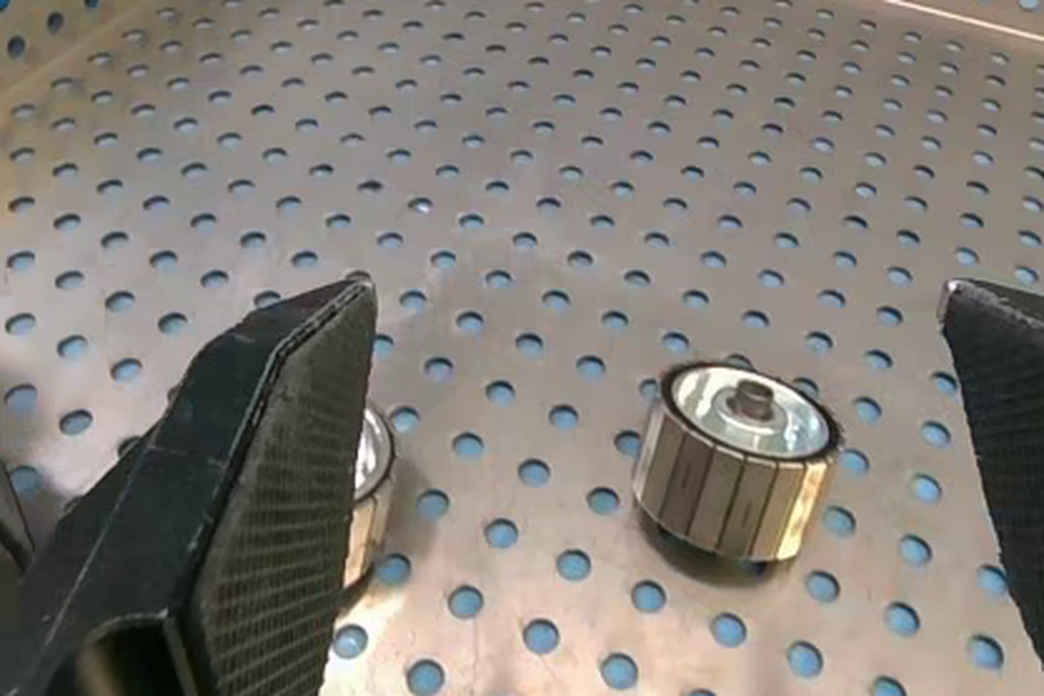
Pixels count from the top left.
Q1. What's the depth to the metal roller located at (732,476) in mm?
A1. Approximately 181 millimeters

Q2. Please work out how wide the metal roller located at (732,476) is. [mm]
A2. Approximately 33 millimeters

